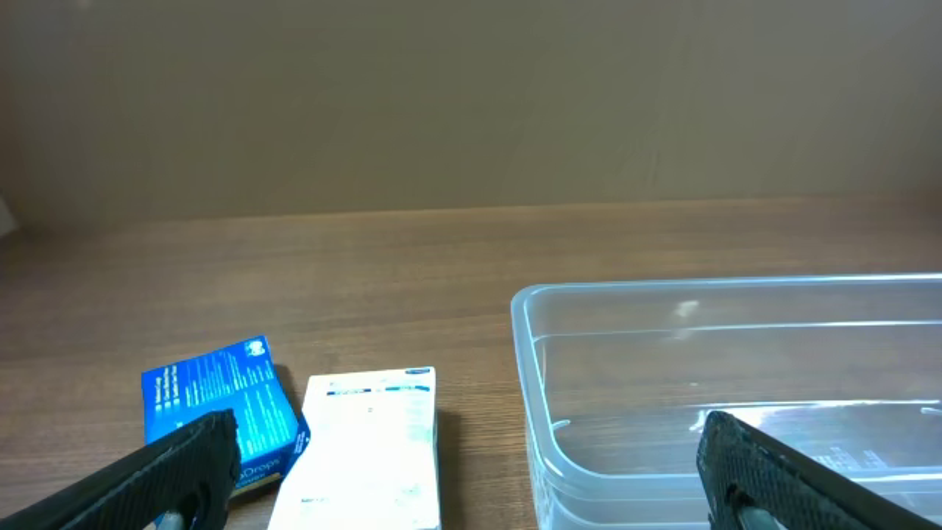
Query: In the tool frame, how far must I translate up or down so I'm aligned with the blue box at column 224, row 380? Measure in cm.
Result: The gripper should go 13.2 cm down.
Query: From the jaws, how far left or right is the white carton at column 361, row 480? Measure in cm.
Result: 5.4 cm left, roughly.
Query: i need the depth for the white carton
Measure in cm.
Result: Around 23.4 cm.
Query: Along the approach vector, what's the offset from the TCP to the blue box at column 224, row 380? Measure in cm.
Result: I'd say 17.5 cm.
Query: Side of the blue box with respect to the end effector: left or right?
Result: Left.
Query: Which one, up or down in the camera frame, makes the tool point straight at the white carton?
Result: Down, in the camera frame.
